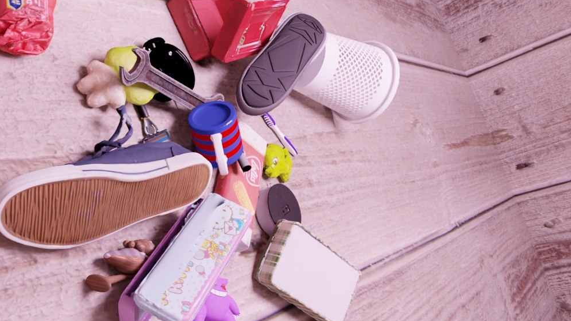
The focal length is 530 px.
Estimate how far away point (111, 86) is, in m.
0.727
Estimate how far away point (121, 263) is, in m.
0.640
